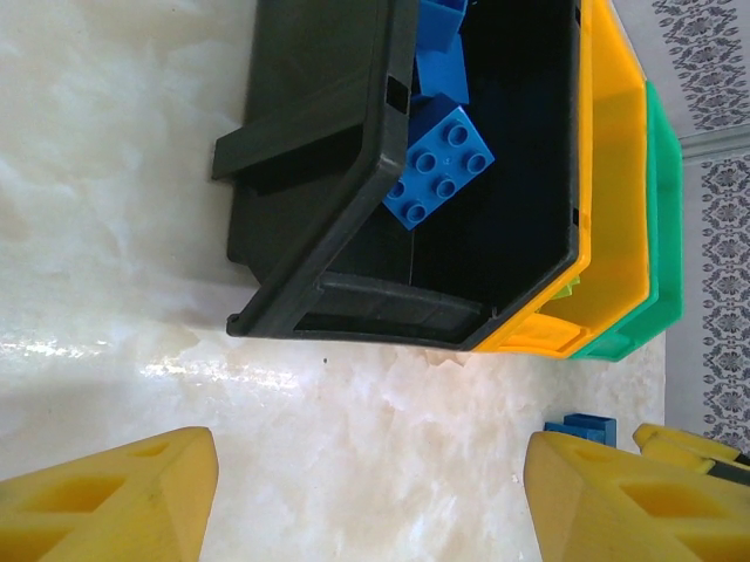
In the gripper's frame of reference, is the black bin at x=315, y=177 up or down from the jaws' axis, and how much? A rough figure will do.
44 millimeters up
